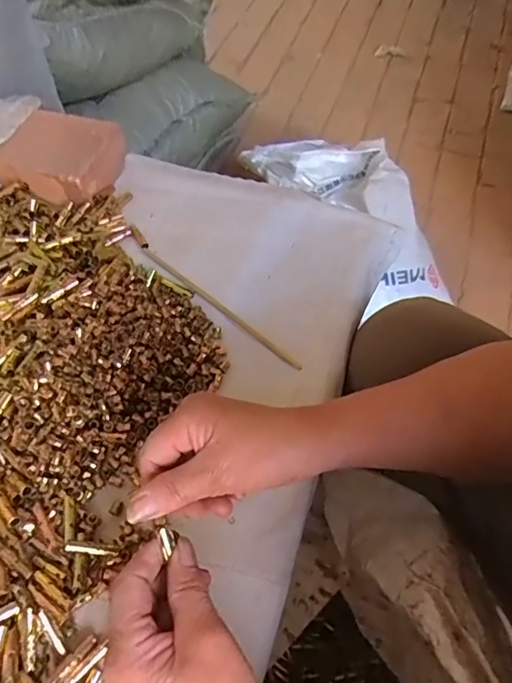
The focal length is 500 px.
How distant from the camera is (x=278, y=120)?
5.452 feet

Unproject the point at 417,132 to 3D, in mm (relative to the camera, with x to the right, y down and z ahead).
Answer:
(444, -573, 1388)

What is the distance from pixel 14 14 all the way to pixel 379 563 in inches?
32.43

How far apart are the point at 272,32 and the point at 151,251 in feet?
4.276

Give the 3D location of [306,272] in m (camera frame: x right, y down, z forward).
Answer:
(0.054, -0.073, 0.538)

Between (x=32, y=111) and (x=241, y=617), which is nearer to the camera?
(x=241, y=617)

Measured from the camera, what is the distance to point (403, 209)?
1034 mm

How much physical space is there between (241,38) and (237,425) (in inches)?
59.15

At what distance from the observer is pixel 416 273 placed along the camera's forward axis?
0.989 m

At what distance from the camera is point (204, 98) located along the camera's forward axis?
1.086 meters

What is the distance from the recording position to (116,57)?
900 millimetres

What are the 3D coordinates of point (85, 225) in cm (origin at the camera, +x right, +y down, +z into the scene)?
(-18.9, -12.9, 55.9)

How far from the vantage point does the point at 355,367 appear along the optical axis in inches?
18.66

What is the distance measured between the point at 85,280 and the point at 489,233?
1.063 metres

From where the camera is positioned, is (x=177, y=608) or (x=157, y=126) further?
(x=157, y=126)

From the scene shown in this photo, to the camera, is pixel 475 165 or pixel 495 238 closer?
pixel 495 238

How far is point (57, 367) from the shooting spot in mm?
433

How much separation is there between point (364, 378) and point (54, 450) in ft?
0.917

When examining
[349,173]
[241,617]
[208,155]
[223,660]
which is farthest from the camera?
[208,155]

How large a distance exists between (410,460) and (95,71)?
0.866m

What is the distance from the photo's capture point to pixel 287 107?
5.369 feet

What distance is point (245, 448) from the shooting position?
1.012 ft

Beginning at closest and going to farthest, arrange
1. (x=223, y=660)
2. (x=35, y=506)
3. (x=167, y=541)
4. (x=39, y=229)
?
(x=223, y=660), (x=167, y=541), (x=35, y=506), (x=39, y=229)
